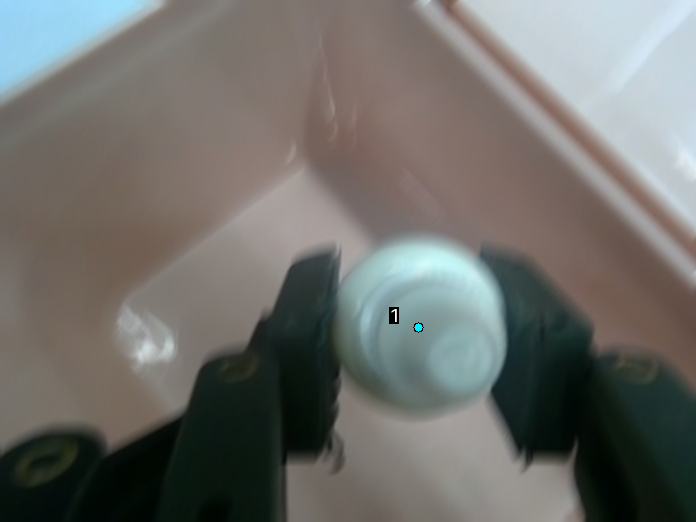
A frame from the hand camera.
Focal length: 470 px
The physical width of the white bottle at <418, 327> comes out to 1.1 inches.
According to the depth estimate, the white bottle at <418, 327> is 3.0 inches from the camera.
